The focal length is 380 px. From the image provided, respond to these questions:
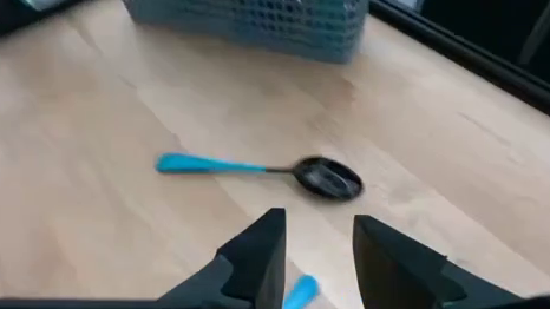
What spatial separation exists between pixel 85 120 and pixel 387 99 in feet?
1.080

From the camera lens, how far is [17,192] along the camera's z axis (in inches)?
14.66

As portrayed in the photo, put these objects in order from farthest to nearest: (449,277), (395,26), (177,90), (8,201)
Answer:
(395,26) → (177,90) → (8,201) → (449,277)

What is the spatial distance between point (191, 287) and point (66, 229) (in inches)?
13.18

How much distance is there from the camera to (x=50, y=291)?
31.4cm

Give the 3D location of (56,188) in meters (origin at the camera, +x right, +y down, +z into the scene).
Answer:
(-0.211, 0.032, 0.373)

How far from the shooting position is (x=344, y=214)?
0.336m

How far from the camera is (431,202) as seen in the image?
0.336 meters

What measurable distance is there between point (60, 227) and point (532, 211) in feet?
1.373

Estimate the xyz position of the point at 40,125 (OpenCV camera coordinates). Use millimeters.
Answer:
(-254, -31, 421)

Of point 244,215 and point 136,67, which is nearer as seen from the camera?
point 244,215

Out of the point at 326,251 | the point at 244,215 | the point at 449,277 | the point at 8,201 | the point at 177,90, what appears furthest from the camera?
the point at 177,90

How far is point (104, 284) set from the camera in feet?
1.030

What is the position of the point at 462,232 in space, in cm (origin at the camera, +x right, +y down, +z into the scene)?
(15.9, 6.7, 31.8)

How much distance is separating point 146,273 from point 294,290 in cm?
12.3

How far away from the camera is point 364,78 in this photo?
1.414 ft

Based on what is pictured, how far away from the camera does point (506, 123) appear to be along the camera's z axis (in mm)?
381

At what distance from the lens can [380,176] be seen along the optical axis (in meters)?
0.356

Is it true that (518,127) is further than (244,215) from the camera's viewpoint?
Yes

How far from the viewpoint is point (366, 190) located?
13.68 inches

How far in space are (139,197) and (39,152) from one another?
5.13 inches

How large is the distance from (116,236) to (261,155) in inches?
5.91

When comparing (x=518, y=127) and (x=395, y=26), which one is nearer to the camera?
(x=518, y=127)
